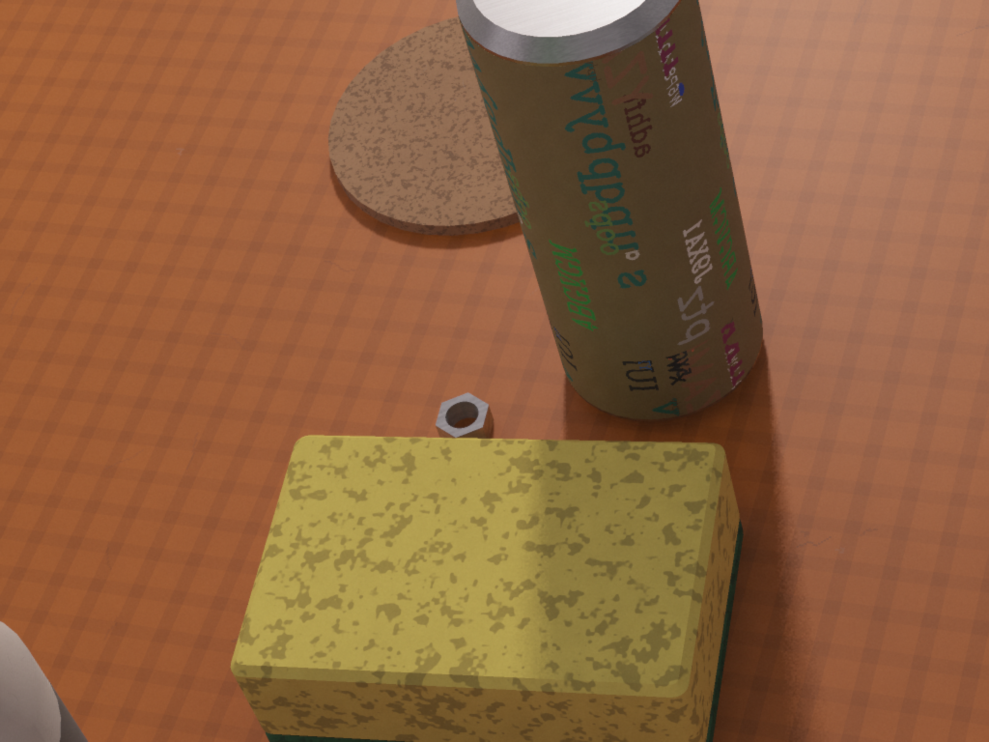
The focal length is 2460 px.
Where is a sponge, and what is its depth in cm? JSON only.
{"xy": [494, 591], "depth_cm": 56.3}
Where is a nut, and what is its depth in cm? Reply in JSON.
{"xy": [462, 412], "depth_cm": 64.2}
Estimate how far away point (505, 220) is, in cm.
68.4
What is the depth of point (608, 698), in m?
0.54
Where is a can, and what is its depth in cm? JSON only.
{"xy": [622, 195], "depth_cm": 56.2}
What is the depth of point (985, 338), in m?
0.62
